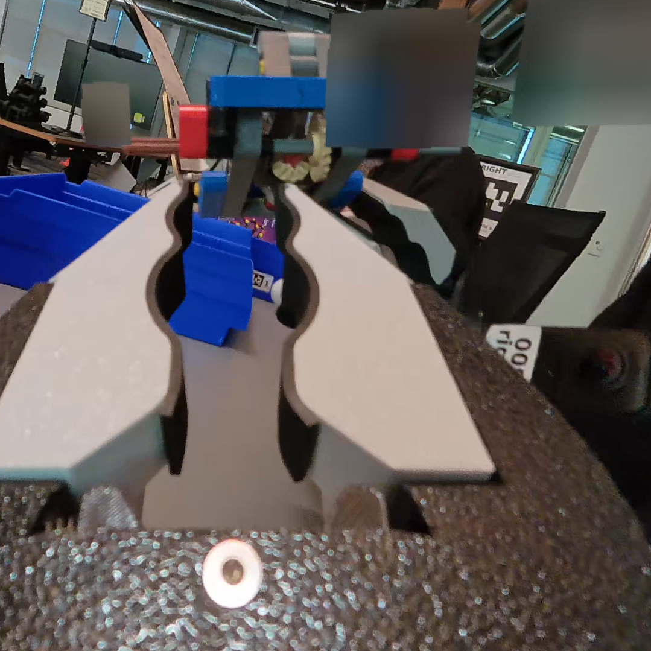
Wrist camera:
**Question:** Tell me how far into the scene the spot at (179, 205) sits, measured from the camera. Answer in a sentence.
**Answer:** The depth is 11.4 cm.

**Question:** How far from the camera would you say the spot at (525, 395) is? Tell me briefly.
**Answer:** Close to 8.4 cm.

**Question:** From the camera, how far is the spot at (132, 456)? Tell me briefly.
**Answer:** Estimated at 6.8 cm.

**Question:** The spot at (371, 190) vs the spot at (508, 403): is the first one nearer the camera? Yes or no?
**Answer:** No

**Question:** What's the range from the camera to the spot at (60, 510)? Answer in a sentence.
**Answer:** I'd estimate 6.1 cm.

